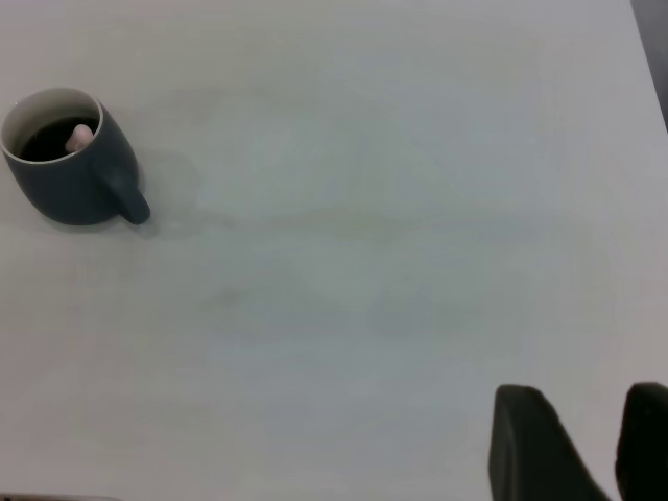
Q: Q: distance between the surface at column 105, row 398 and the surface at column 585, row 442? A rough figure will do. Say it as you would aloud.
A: thirty-five centimetres
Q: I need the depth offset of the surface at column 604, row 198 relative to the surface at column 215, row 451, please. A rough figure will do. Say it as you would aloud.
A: twelve centimetres
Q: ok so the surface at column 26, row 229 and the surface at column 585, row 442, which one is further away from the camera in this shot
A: the surface at column 26, row 229
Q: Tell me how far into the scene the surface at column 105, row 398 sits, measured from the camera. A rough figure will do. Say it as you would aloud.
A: forty-eight centimetres
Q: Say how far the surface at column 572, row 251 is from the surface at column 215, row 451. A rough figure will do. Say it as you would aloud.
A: thirty-four centimetres
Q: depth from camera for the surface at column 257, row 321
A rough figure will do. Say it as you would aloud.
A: fifty-one centimetres
